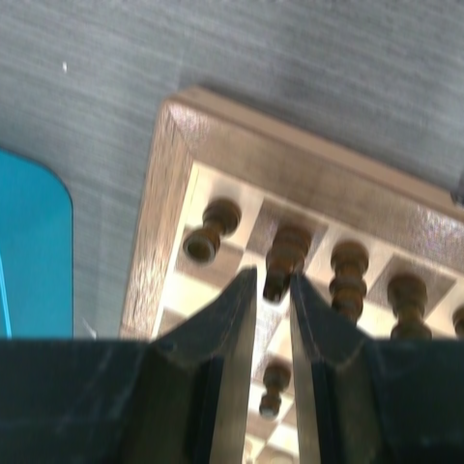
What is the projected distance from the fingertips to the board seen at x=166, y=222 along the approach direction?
Roughly 3.7 cm ahead of the tips.
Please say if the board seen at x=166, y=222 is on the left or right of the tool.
Looks like left.
